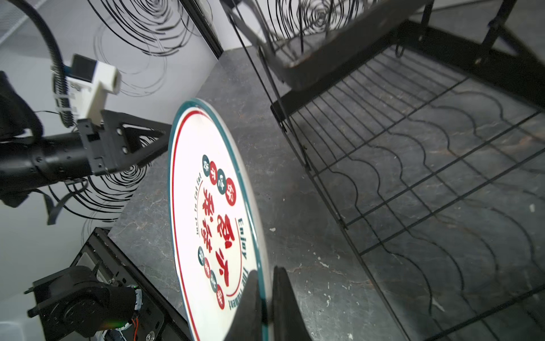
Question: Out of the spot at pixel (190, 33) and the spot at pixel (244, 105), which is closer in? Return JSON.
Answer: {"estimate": "spot at pixel (244, 105)"}

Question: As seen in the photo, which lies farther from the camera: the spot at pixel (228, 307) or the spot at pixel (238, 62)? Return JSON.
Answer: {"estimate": "spot at pixel (238, 62)"}

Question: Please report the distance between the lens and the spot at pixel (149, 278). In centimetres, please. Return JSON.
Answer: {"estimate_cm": 40.7}

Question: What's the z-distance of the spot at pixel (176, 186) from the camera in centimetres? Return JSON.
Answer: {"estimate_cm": 20.2}

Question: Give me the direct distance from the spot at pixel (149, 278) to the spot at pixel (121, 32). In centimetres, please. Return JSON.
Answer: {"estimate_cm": 62.4}

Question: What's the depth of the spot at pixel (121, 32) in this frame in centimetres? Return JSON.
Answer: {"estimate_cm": 54.5}

